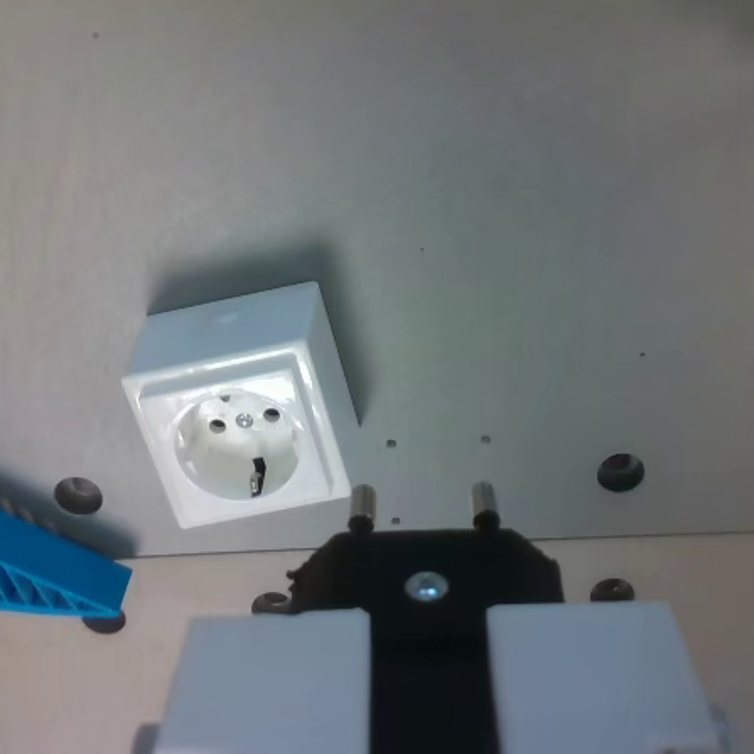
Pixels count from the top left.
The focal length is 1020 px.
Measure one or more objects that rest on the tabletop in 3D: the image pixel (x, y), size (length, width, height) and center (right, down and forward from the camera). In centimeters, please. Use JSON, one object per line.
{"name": "white power socket", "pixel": [243, 405], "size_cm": [6.4, 6.1, 5.1], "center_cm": [-4.3, 0.7, 35.3]}

